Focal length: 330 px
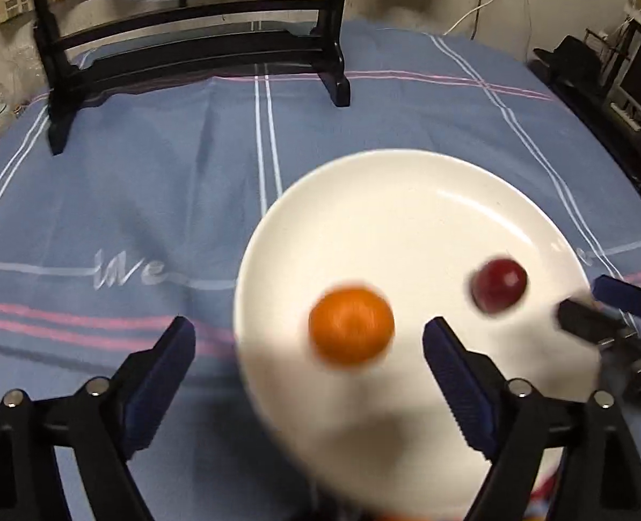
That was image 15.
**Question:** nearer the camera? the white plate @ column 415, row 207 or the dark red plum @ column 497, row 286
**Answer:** the dark red plum

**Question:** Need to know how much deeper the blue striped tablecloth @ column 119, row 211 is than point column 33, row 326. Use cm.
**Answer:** roughly 5.8 cm

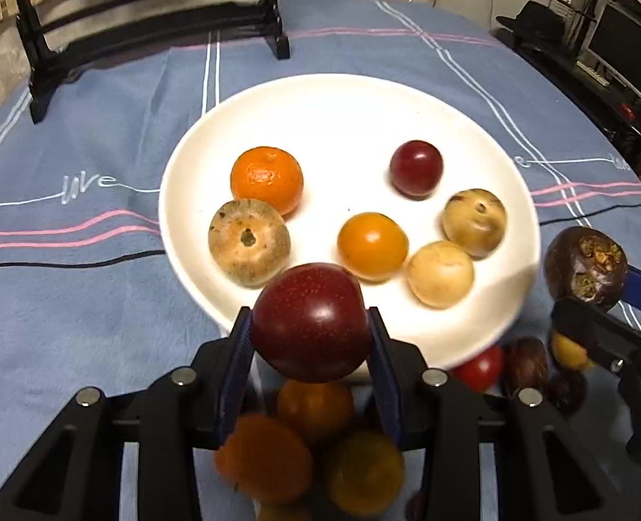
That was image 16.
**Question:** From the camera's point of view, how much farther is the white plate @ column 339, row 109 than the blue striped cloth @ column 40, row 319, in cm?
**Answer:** roughly 10.8 cm

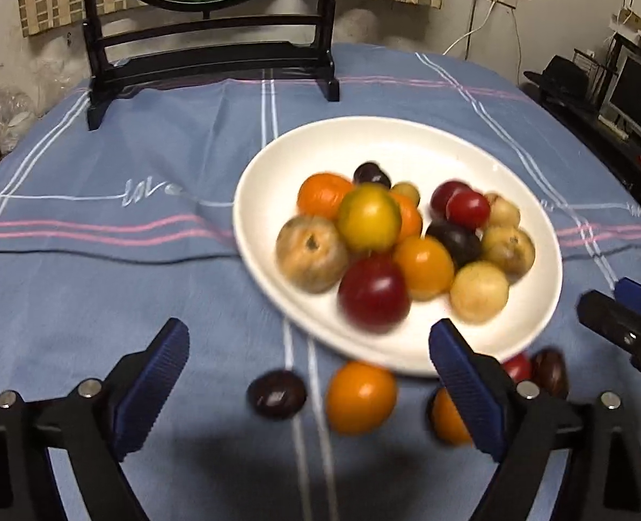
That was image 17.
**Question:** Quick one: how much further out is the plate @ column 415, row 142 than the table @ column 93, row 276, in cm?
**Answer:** roughly 10.8 cm

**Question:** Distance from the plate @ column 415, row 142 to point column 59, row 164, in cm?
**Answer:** roughly 39.0 cm

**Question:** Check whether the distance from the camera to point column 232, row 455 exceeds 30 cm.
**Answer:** no

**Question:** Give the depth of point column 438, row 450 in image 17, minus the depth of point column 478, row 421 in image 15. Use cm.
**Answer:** 8.1 cm

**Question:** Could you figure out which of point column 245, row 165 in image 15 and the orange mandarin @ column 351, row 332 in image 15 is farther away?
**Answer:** point column 245, row 165 in image 15

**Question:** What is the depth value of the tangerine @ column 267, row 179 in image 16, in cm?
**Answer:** roughly 18.2 cm

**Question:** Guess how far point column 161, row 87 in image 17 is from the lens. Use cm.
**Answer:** roughly 40.4 cm

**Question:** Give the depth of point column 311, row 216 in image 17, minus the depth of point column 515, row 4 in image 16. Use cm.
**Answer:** -67.3 cm

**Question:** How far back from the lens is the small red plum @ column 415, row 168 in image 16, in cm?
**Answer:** roughly 20.6 cm

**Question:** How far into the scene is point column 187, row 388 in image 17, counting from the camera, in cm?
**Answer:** roughly 16.4 cm

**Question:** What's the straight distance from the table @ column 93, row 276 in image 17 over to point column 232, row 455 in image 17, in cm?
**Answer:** roughly 15.6 cm

